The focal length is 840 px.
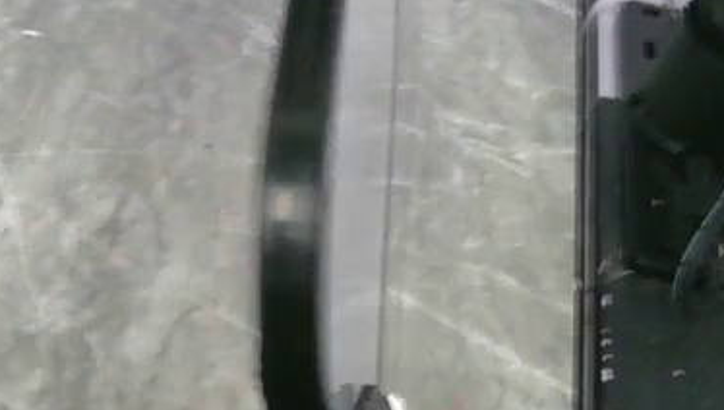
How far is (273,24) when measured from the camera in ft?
1.51

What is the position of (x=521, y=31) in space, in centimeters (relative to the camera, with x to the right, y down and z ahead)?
(9.0, -9.6, 48.5)

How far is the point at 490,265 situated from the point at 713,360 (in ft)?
0.34

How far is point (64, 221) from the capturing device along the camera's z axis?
0.36 meters

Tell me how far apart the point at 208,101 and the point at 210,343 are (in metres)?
0.14

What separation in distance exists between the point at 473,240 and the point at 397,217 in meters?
0.04

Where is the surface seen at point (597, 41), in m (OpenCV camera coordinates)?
(0.132, -0.090, 0.482)

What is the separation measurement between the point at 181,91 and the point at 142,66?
0.03 meters

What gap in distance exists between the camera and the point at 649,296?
0.37 metres

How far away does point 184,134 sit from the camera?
0.40 meters

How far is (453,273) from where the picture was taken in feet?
1.20

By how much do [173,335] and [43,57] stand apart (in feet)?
0.57

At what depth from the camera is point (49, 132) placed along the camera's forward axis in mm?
388

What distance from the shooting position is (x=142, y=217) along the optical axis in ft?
1.19

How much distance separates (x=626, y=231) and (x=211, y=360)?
195 mm

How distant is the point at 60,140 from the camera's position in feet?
1.26

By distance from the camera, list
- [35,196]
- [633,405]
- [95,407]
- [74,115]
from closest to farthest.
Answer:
[95,407]
[633,405]
[35,196]
[74,115]

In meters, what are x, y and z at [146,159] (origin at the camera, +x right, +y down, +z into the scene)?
(-0.097, -0.020, 0.385)

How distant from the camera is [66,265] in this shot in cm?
34.1

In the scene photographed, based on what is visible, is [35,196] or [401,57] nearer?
[35,196]

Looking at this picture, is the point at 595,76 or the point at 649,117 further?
the point at 595,76

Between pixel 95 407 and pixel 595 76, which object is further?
pixel 595 76

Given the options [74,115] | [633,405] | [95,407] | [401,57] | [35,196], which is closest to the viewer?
[95,407]
